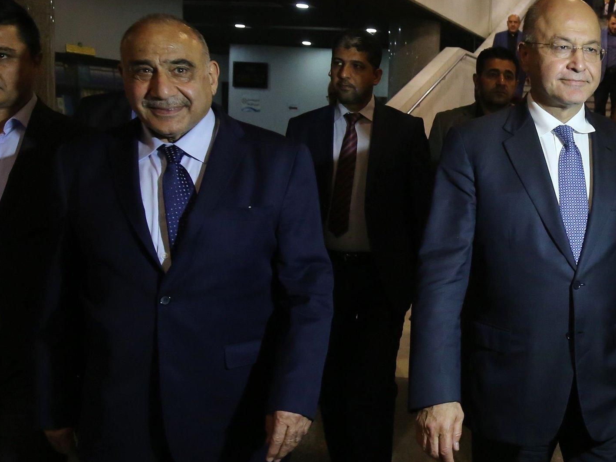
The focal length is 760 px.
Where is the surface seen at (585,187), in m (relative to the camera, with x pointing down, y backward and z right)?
(-0.12, -2.14, 0.79)

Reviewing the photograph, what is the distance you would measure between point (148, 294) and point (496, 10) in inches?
650

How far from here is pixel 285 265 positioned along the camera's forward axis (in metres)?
2.18

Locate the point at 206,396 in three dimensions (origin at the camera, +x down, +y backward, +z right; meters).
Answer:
(0.45, -2.09, -0.28)

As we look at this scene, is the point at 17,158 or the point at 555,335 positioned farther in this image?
the point at 17,158

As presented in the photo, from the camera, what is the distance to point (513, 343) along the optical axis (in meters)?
2.12

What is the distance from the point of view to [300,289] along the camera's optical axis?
216 cm

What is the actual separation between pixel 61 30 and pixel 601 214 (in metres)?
6.00

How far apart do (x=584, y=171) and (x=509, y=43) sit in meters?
8.74

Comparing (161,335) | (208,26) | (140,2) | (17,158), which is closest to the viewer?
(161,335)

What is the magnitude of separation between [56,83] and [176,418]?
4977 millimetres

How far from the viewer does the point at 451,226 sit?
2.16 metres

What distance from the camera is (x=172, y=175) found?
211cm

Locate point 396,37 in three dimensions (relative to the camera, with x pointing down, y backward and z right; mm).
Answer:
(-3406, -13395, 1573)

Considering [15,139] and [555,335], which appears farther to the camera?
[15,139]

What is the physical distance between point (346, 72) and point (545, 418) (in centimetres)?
202

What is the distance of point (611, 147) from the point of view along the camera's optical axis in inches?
86.2

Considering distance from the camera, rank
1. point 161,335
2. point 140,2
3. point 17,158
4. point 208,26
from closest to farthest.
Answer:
point 161,335 → point 17,158 → point 140,2 → point 208,26

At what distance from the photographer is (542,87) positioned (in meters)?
2.18

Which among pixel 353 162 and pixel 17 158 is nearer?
pixel 17 158

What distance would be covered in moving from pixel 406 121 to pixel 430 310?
5.44 ft

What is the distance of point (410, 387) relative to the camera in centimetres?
210

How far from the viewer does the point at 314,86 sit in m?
16.5
